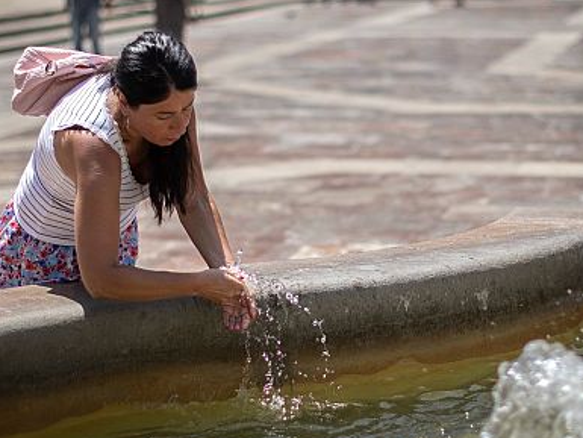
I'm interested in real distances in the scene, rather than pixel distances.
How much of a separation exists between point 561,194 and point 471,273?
4.30 m

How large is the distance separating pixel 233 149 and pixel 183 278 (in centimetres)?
709

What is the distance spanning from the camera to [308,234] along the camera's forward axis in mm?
7968

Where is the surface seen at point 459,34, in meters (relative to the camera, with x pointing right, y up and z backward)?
(2.48, 2.73, -23.77)

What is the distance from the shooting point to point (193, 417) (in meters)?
4.52

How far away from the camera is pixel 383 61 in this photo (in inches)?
745

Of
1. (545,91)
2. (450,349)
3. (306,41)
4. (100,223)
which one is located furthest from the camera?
(306,41)

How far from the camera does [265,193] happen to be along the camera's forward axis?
365 inches

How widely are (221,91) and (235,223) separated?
732 cm

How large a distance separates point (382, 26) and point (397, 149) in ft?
47.8

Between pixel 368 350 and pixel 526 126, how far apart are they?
25.9ft

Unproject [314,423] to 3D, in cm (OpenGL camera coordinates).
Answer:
(6, -57, -455)

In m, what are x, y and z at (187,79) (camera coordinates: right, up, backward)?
(-0.26, 0.35, -4.06)

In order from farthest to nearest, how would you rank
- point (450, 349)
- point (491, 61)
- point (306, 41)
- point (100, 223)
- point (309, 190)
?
1. point (306, 41)
2. point (491, 61)
3. point (309, 190)
4. point (450, 349)
5. point (100, 223)

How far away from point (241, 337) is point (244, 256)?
2893mm

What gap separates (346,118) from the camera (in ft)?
42.6

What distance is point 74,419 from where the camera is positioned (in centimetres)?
434

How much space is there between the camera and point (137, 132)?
13.7ft

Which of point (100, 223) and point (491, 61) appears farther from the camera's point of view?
point (491, 61)

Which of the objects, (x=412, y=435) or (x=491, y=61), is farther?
(x=491, y=61)

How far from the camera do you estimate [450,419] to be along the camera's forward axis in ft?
15.1

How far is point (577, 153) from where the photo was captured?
10.8 m

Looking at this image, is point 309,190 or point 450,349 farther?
point 309,190
